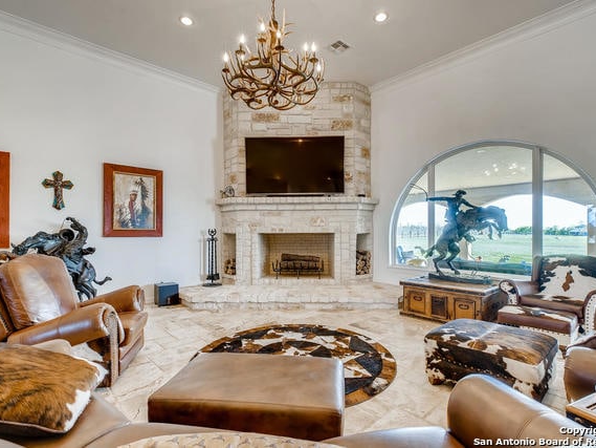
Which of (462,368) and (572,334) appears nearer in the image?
(462,368)

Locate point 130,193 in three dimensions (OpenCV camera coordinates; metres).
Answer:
(-2.55, -0.46, 4.53)

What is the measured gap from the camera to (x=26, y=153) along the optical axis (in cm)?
374

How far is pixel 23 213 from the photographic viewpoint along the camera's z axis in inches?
146

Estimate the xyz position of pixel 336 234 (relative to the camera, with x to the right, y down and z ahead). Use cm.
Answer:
(69, 18, 508)

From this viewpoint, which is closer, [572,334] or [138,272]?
[572,334]

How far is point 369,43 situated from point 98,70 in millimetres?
3881

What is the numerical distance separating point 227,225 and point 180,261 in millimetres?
1011

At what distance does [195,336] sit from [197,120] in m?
3.73

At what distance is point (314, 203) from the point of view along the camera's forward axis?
5.05 meters

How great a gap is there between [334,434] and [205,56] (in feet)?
16.1

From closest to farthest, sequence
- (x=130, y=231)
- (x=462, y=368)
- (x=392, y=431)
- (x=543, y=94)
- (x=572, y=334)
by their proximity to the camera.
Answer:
1. (x=392, y=431)
2. (x=462, y=368)
3. (x=572, y=334)
4. (x=543, y=94)
5. (x=130, y=231)

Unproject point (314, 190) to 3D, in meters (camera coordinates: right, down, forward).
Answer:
(0.30, -0.59, 5.12)

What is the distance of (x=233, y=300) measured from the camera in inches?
172

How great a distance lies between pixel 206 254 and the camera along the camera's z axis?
537 cm

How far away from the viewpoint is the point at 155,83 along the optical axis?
479cm

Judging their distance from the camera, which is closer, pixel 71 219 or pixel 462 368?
pixel 462 368

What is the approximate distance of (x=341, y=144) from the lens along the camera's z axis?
5155 millimetres

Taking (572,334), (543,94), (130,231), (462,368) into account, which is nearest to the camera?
(462,368)

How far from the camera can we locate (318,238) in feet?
18.4

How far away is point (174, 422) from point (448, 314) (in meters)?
3.33

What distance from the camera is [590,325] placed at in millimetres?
2593

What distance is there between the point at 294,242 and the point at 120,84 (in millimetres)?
3786
